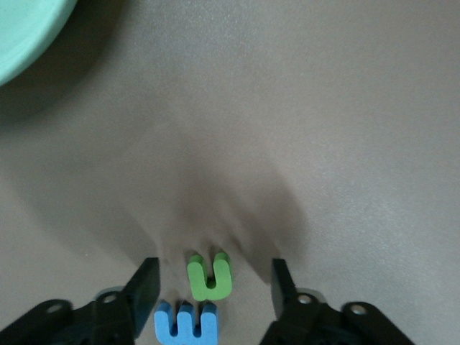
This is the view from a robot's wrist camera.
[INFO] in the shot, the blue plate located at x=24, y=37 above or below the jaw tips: above
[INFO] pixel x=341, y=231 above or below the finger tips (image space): above
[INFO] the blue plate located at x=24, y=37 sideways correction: left 2.8 inches
